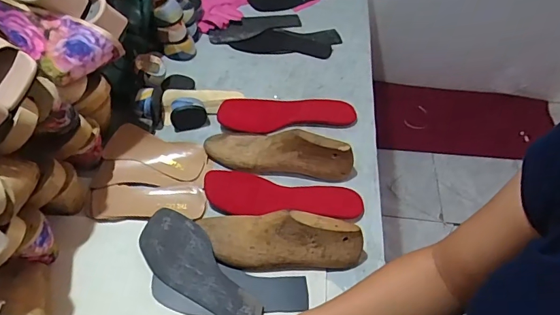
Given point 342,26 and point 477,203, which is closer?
point 342,26

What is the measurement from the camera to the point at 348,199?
0.66m

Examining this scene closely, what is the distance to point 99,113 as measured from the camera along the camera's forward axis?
2.141 ft

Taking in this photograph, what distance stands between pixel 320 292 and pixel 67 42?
0.47 m

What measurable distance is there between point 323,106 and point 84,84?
15.76 inches

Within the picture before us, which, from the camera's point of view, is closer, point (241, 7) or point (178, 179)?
point (178, 179)

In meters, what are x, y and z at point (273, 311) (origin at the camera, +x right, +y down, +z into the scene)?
(-0.008, 0.201, 0.550)

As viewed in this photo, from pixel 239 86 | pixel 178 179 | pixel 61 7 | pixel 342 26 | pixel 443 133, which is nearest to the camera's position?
pixel 61 7

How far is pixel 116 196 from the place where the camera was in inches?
25.21

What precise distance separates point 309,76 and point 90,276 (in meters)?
0.54

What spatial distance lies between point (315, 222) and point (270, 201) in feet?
0.36

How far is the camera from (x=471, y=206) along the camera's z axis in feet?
5.19

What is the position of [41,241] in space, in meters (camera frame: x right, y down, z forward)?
(-0.292, 0.104, 0.520)

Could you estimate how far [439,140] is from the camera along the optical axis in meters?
1.91

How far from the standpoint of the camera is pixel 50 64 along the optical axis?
21.85 inches

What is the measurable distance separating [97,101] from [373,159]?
17.85 inches

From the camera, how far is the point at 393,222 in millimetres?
1537

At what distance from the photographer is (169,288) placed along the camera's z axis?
22.27 inches

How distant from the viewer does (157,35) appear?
0.82 m

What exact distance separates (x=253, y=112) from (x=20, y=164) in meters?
0.39

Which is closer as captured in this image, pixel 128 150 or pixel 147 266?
pixel 147 266

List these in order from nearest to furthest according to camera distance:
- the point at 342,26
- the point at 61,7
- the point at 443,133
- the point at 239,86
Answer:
the point at 61,7
the point at 239,86
the point at 342,26
the point at 443,133

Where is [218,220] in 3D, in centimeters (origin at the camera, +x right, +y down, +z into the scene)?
(-9.0, 9.1, 61.3)
